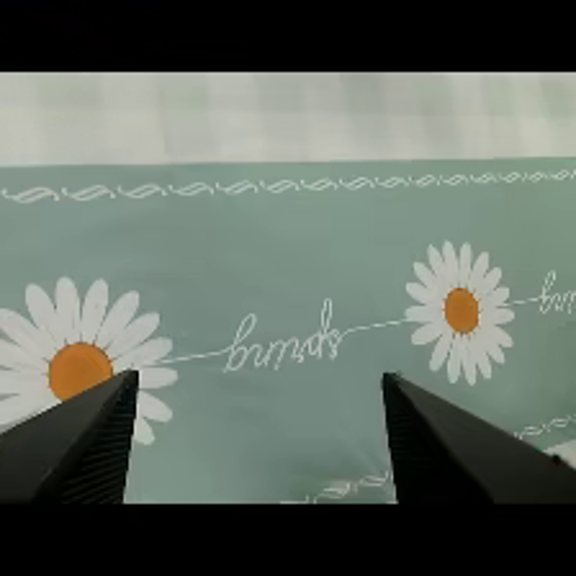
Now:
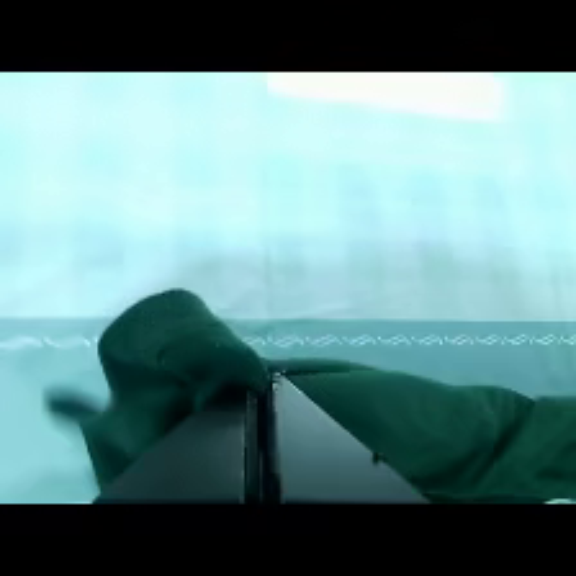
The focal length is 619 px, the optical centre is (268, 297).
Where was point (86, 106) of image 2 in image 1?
out of view
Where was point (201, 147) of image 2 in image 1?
out of view
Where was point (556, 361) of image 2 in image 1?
[494, 194]
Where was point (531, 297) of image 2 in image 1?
[466, 122]
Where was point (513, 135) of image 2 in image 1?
out of view
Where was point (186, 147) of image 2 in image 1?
out of view
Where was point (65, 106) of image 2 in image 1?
out of view
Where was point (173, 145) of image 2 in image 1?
out of view
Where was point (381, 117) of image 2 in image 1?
out of view
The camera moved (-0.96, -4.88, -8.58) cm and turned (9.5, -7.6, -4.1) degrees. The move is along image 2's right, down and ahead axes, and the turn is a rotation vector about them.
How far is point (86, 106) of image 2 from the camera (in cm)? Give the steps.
In image 1: out of view, so can't triangulate
Depth by eye: about 51.3 cm
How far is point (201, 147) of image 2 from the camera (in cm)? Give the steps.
In image 1: out of view, so can't triangulate
Depth by eye: about 54.2 cm
